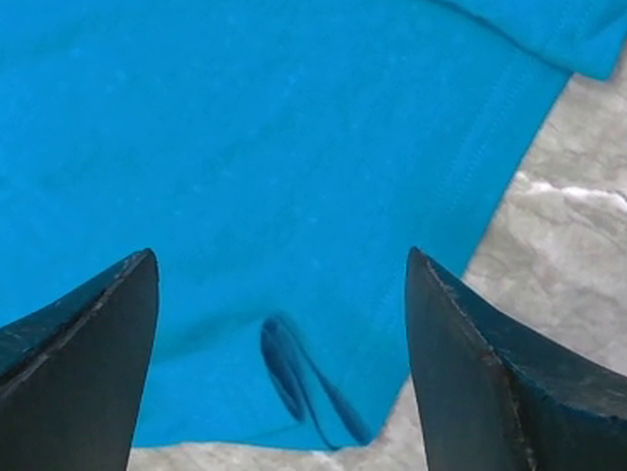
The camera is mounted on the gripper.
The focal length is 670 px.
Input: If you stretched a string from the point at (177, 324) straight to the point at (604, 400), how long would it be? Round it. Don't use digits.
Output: eight inches
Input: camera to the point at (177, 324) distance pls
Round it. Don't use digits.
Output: ten inches
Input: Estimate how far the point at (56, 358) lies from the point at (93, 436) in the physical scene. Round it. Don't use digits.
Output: one inch
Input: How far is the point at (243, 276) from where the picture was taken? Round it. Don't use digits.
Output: ten inches
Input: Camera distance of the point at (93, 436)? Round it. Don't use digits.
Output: four inches
